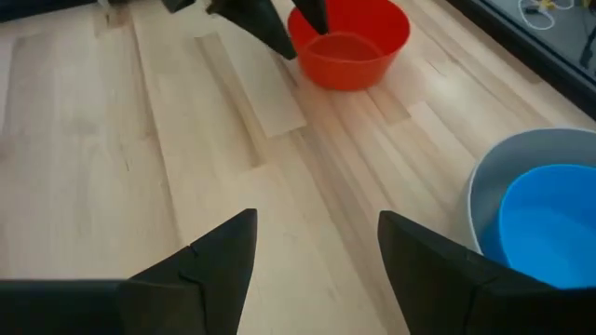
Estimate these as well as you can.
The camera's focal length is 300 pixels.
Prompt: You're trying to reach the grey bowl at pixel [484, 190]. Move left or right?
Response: right

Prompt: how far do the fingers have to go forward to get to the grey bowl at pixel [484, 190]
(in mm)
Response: 104

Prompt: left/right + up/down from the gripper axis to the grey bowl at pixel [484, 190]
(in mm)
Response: right 127 and down 35

